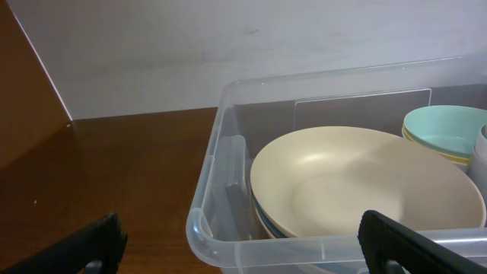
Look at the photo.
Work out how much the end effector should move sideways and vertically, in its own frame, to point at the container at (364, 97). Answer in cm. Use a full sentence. Move the gripper 17.1 centimeters to the right and 3.1 centimeters down.
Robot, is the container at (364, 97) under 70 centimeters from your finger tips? Yes
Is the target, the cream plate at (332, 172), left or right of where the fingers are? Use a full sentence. In this image, the cream plate sits on the gripper's right.
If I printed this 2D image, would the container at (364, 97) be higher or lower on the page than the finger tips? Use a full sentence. The container at (364, 97) is higher in the 2D image.
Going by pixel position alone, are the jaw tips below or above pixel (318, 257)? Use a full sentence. In the photo, the jaw tips are above pixel (318, 257).
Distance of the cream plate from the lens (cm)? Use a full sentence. The range from the camera to the cream plate is 32.1 centimeters.
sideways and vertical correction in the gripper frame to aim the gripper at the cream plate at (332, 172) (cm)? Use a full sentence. The gripper should go 11.4 centimeters to the right and 11.0 centimeters down.
